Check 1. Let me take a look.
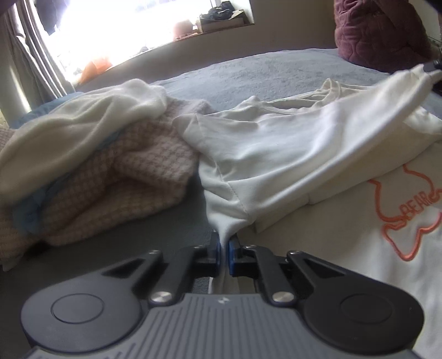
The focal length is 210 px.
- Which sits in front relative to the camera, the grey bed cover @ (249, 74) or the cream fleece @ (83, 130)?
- Depth-wise, of the grey bed cover @ (249, 74) and the cream fleece @ (83, 130), the nearer is the cream fleece.
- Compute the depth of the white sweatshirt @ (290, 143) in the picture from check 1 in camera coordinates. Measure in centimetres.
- The range from the camera to the white sweatshirt @ (290, 143) in the picture from check 1 is 21.1 centimetres.
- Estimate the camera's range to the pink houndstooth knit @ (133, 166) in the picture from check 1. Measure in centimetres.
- The z-distance from the camera to the pink houndstooth knit @ (133, 166) in the picture from check 1 is 22.4 centimetres.
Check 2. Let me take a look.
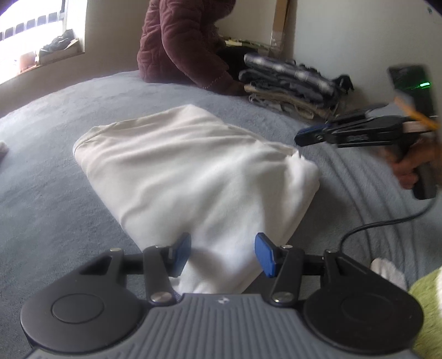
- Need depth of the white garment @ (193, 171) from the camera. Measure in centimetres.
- From the lens, the white garment @ (193, 171) is about 20.4 centimetres away.
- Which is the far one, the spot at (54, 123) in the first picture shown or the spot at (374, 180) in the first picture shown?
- In terms of distance to the camera, between the spot at (54, 123) in the first picture shown and the spot at (374, 180) in the first picture shown the larger belongs to the spot at (54, 123) in the first picture shown.
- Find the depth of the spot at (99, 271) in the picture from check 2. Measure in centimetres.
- The range from the camera to the spot at (99, 271) in the picture from check 2 is 7.2 centimetres.
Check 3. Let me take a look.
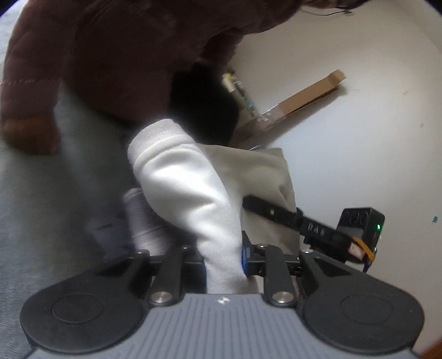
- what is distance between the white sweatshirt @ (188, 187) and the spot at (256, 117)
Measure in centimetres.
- The segment joining the white sweatshirt @ (188, 187) and the spot at (256, 117) has a length of 114.9 centimetres.
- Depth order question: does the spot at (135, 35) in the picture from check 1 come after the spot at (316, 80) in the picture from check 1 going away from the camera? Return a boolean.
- true
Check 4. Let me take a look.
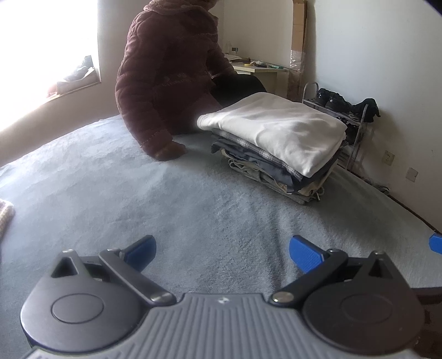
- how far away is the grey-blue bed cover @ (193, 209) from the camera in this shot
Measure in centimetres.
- Judging by eye, the grey-blue bed cover @ (193, 209) is 39.6 centimetres from the camera.
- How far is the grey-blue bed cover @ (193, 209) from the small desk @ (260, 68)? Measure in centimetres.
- The actual distance between the grey-blue bed cover @ (193, 209) and the small desk @ (260, 68) is close to 110.8 centimetres.
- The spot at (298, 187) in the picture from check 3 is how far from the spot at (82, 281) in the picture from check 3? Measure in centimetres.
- The 3D distance between the spot at (82, 281) in the picture from check 3 and the spot at (298, 187) in the picture from check 3 comes to 120.2 centimetres.
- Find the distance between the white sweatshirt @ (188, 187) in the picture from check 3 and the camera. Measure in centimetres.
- The camera depth at the white sweatshirt @ (188, 187) in the picture from check 3 is 13.2 centimetres.
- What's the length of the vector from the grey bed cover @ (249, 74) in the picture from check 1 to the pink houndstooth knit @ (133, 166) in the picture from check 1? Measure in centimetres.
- The Euclidean distance from the grey bed cover @ (249, 74) in the picture from check 1 to the pink houndstooth knit @ (133, 166) in the picture from check 1 measures 44.7 centimetres.
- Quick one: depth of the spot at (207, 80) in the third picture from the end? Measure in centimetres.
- The picture puts the spot at (207, 80) in the third picture from the end at a depth of 60.3 centimetres.
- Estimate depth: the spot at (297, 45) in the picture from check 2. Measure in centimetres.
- The camera sees the spot at (297, 45) in the picture from check 2 at a depth of 126.5 centimetres.
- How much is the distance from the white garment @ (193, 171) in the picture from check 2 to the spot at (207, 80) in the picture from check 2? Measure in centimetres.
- Measured point to point, the white garment @ (193, 171) in the picture from check 2 and the spot at (207, 80) in the picture from check 2 are 51.7 centimetres apart.
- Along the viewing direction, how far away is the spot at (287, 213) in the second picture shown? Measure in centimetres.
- The spot at (287, 213) in the second picture shown lies at roughly 19.7 centimetres from the camera.
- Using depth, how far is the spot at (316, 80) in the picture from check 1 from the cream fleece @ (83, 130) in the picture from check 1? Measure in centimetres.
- A string stretched from the spot at (316, 80) in the picture from check 1 to the cream fleece @ (83, 130) in the picture from check 1 would measure 48.1 centimetres.
